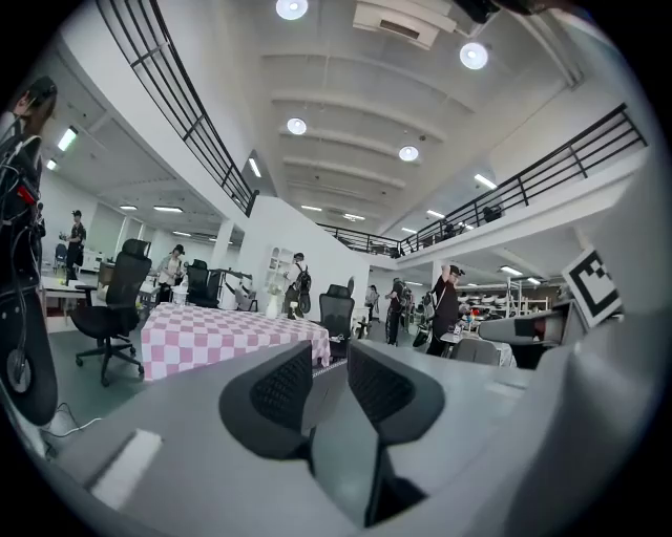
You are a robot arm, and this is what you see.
Depth-wise, point [252, 294] or point [420, 226]: which comes first?
point [252, 294]
Check if point [211, 198] is closer to camera than point [377, 128]. Answer yes or no.
yes
camera to point [469, 288] distance pls
3.26 m
Point [231, 155] is how far from the camera?
2.98 m
